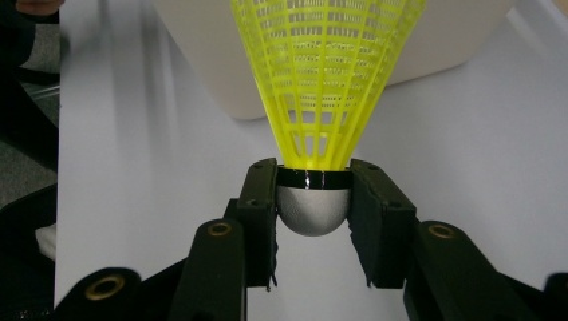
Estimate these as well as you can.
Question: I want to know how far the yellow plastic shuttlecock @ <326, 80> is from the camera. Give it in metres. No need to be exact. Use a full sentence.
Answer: The z-distance from the camera to the yellow plastic shuttlecock @ <326, 80> is 0.08 m.

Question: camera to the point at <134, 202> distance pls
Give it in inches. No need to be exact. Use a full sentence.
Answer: The depth of the point at <134, 202> is 10 in.

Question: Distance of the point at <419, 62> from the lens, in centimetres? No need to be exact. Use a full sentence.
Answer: The distance from the camera to the point at <419, 62> is 23 cm.

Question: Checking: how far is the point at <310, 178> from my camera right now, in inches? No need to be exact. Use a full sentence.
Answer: From the viewpoint of this photo, the point at <310, 178> is 3 in away.

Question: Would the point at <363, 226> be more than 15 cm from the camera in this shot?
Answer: Nope.

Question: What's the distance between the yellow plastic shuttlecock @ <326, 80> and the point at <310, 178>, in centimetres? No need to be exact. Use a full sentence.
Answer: The Euclidean distance from the yellow plastic shuttlecock @ <326, 80> to the point at <310, 178> measures 3 cm.

